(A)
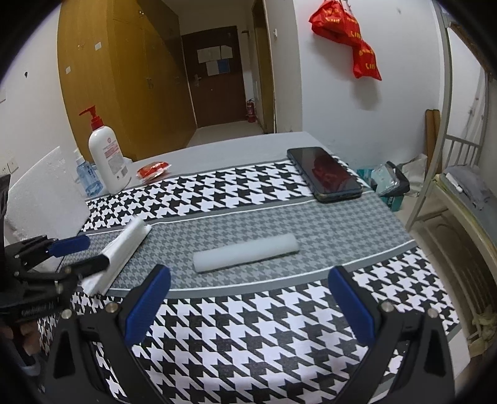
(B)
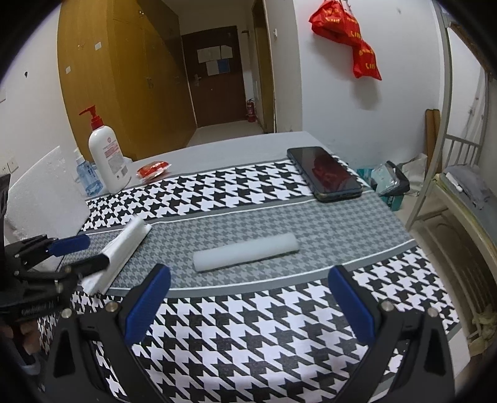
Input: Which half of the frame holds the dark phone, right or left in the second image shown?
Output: right
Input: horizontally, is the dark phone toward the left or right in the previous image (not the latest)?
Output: right
